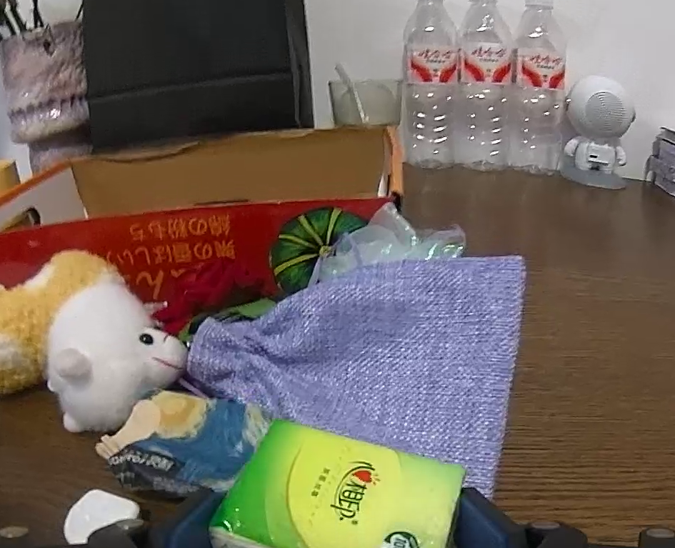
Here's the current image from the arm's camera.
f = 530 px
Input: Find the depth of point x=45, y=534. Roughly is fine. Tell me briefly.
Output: Looks like 165 millimeters.
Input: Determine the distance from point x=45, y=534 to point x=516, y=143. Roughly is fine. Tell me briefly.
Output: I get 607 millimeters.
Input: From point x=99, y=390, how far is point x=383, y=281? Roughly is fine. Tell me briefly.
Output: Roughly 126 millimeters in a straight line.
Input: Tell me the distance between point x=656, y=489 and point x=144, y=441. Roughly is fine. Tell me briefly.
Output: That's roughly 202 millimeters.
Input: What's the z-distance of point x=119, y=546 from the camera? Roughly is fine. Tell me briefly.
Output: About 77 millimeters.
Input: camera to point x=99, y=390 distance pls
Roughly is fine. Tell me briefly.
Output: I'd estimate 202 millimeters.
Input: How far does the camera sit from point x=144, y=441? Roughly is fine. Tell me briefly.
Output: Roughly 182 millimeters.
